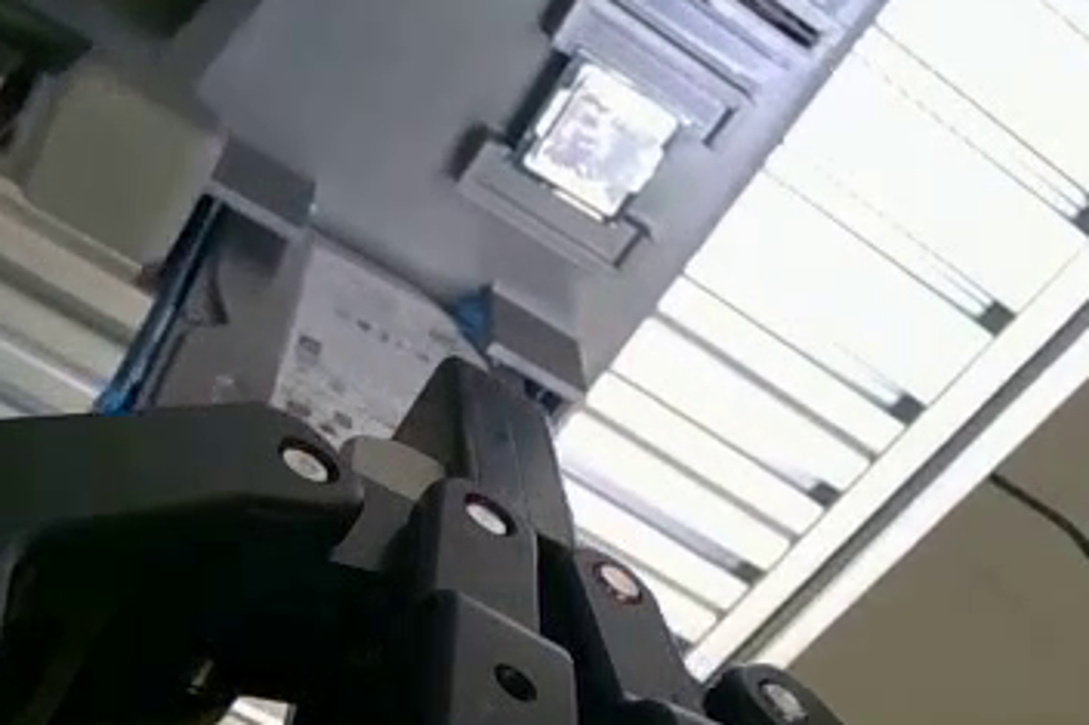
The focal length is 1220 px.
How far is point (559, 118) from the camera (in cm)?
33.1
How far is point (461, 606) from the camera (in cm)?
9.8
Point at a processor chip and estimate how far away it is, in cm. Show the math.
Position in the image: (600, 140)
Edge pixels: (544, 105), (652, 177)
Apparent size = sqrt((652 - 544)**2 + (177 - 105)**2) = 130 px
Actual size ~ 3.6 cm
Depth = focal length * actual size / apparent size = 1220 * 3.6 / 130 = 33.8 cm
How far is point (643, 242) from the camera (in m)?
0.352
